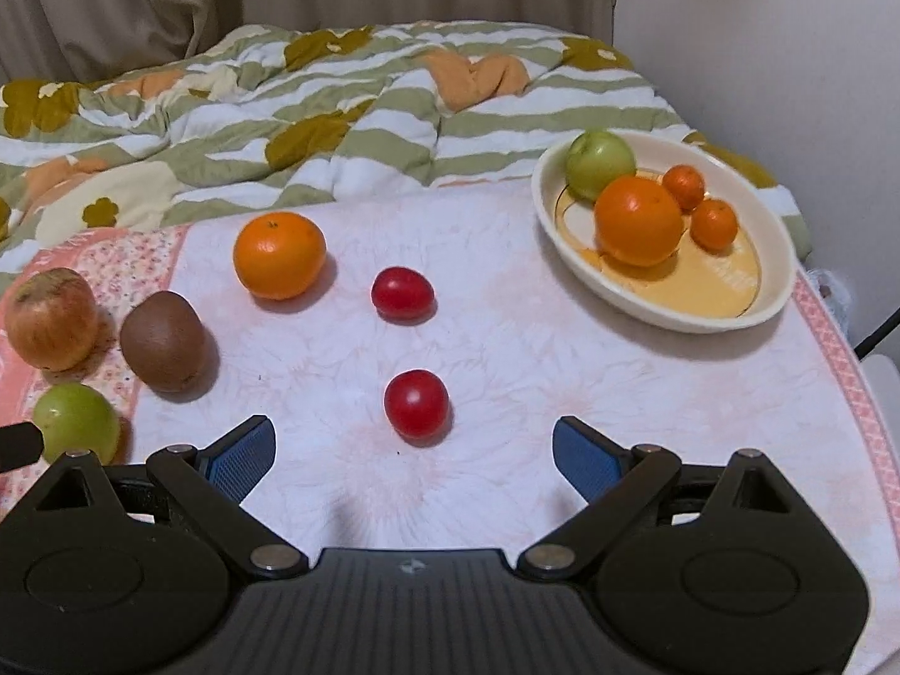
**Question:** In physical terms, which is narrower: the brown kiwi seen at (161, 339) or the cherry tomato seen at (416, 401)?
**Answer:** cherry tomato

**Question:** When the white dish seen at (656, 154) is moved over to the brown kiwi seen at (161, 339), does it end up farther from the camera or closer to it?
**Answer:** closer

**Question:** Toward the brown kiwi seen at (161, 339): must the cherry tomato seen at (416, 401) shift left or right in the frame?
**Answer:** left

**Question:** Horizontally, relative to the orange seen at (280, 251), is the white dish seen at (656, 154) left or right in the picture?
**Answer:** right

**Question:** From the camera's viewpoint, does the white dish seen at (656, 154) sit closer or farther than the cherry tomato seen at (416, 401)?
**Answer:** farther

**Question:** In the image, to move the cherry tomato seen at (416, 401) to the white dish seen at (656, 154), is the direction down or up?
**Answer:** up

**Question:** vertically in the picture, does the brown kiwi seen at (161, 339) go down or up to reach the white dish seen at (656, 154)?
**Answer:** up

